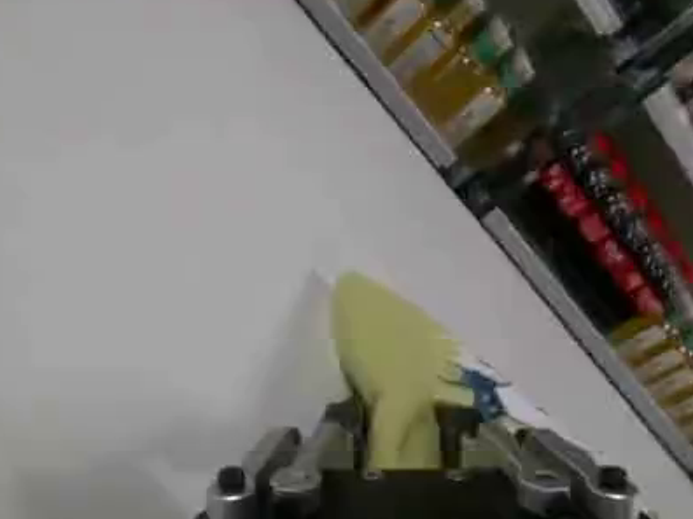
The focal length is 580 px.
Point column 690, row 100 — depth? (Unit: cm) Roughly 104.0 centimeters.
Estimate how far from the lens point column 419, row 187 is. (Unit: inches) Roughly 19.5 inches.
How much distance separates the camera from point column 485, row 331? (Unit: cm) Roughly 41.8 centimeters.
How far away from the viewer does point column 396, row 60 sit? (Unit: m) Roughly 1.030 meters.
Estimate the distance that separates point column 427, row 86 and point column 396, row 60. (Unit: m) Roughly 0.074 meters.
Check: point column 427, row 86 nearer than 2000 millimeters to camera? Yes.
